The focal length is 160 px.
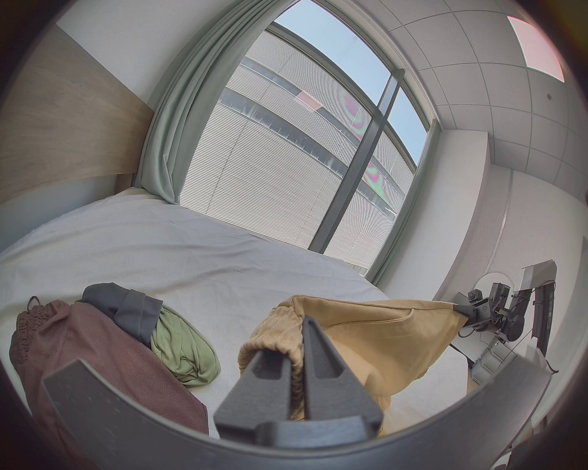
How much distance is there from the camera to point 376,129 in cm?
133.8

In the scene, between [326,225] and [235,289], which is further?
[326,225]

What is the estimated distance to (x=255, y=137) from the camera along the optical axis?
1025 mm

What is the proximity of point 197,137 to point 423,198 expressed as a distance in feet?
8.369

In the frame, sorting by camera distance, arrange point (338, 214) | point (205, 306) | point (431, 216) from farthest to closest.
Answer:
point (431, 216)
point (338, 214)
point (205, 306)

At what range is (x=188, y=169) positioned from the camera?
0.839m

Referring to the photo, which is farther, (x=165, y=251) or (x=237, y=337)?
(x=165, y=251)

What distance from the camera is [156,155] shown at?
64.1 cm

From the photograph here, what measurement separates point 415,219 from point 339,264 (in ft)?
4.399

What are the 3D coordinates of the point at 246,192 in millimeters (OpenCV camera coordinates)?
(-356, -323, 1151)

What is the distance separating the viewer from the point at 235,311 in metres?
0.370

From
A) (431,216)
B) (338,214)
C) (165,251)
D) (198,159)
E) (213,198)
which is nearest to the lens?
(165,251)

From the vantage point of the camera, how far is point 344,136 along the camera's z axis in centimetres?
135.5

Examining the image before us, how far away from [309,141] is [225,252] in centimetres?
113.2

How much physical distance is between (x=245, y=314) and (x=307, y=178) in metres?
1.225

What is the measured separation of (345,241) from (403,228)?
0.909m

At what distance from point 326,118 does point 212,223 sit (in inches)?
50.78

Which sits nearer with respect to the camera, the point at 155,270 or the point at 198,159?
the point at 155,270

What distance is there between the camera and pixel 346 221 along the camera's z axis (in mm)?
1589

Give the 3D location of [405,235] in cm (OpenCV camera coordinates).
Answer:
(150.5, 0.3, 185.6)

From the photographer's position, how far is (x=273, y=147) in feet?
3.659

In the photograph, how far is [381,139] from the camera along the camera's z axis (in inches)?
57.63

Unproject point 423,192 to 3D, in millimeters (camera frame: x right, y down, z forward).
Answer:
(1794, -593, 1766)
